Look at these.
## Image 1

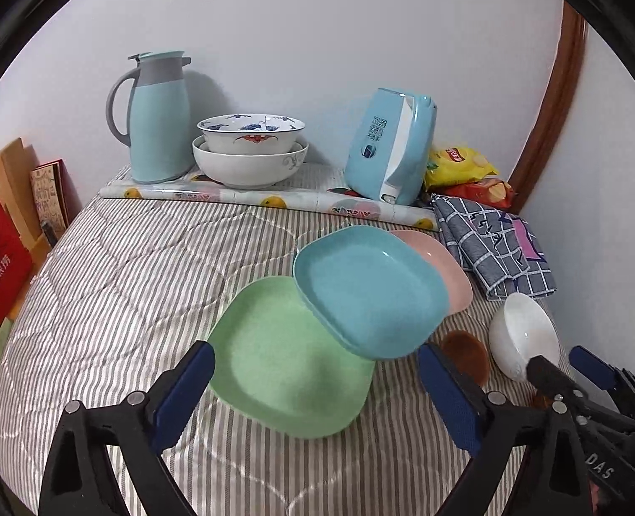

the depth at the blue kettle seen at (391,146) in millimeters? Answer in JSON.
{"estimate_mm": 371}
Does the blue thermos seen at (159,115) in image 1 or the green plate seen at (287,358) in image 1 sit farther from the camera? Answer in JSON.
{"estimate": "blue thermos"}
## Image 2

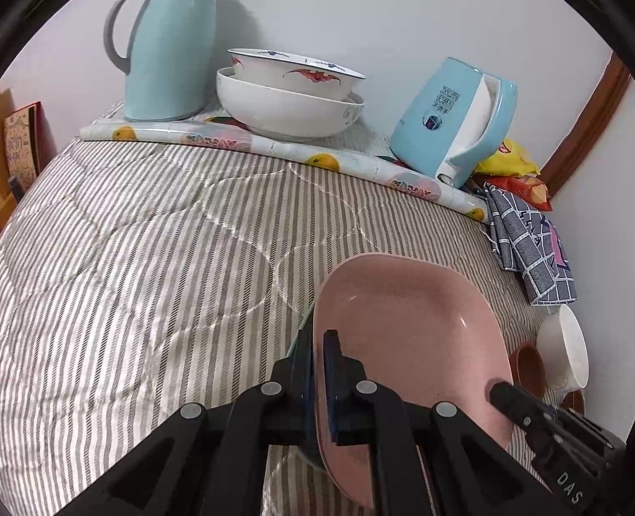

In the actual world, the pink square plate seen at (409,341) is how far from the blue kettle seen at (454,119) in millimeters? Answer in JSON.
{"estimate_mm": 306}
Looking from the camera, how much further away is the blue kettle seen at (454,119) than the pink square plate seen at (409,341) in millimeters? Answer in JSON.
{"estimate_mm": 122}
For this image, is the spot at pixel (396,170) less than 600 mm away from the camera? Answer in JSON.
{"estimate": true}
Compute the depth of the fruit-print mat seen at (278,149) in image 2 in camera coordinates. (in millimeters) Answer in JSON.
{"estimate_mm": 264}
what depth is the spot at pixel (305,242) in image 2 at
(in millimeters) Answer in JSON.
{"estimate_mm": 220}
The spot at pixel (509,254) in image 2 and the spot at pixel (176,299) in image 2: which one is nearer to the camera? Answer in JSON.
{"estimate": "spot at pixel (176,299) in image 2"}
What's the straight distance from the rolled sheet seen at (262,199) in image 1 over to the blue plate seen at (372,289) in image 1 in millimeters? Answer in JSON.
{"estimate_mm": 215}
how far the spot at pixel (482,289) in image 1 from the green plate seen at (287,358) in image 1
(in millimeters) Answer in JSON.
{"estimate_mm": 319}
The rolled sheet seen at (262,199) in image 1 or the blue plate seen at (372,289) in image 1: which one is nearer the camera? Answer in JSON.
{"estimate": "blue plate"}
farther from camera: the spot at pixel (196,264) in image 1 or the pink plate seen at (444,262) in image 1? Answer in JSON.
{"estimate": "pink plate seen at (444,262) in image 1"}
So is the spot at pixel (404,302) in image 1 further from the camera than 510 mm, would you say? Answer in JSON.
{"estimate": false}
